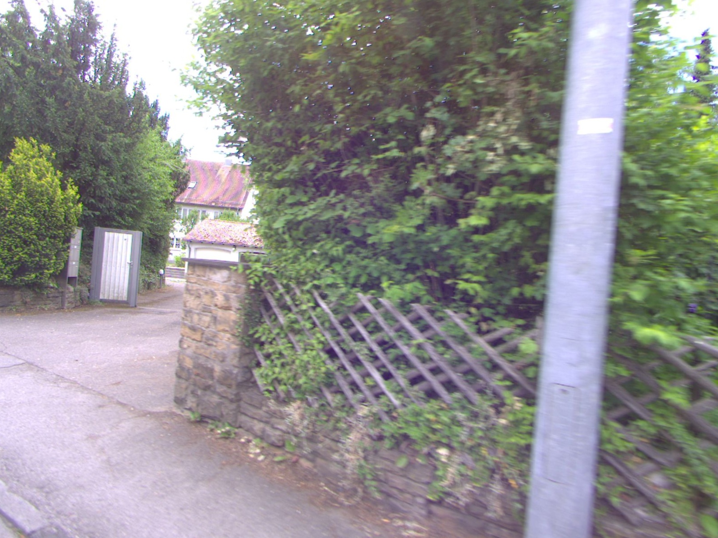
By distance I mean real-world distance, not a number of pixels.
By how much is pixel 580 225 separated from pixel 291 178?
2.19 m

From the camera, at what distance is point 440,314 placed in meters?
2.86

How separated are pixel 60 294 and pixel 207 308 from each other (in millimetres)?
7244

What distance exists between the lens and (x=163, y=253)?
1875 centimetres

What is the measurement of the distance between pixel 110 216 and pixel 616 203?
13288 millimetres

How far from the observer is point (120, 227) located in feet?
42.2

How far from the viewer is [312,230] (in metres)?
3.43

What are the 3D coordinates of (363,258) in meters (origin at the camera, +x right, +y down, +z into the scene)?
(0.03, -0.07, 3.25)

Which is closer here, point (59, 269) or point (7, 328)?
point (7, 328)

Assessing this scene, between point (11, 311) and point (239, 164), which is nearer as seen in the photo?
point (239, 164)

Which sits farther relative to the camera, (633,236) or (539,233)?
(539,233)

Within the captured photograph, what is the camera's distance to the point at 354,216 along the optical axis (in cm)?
317

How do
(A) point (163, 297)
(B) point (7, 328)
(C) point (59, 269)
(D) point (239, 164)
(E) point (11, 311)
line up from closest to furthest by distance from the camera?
1. (D) point (239, 164)
2. (B) point (7, 328)
3. (E) point (11, 311)
4. (C) point (59, 269)
5. (A) point (163, 297)

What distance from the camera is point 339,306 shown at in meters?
3.00

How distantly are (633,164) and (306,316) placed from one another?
2.22 m

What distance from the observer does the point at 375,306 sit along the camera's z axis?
122 inches

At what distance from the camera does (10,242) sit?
7980mm

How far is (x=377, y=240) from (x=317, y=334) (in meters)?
0.93

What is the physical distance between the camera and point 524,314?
2832mm

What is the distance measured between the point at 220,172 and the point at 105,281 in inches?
1601

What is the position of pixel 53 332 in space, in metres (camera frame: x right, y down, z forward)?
(-4.71, 0.95, 6.86)

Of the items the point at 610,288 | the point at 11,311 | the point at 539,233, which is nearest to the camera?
the point at 610,288

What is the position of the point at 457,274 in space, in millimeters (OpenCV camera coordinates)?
(633, 35, 2851)
